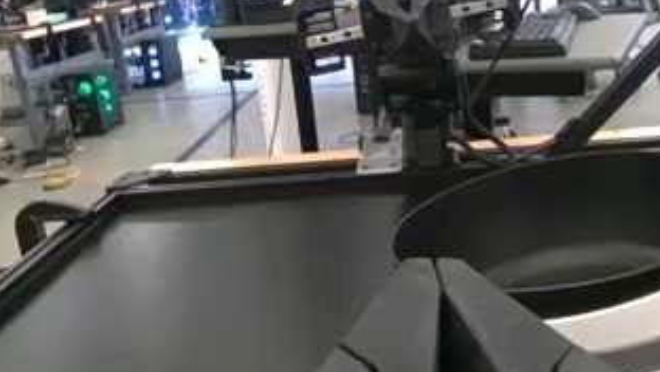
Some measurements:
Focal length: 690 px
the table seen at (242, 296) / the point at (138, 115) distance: 4.9m
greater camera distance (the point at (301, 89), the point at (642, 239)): the point at (301, 89)
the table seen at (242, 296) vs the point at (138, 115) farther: the point at (138, 115)
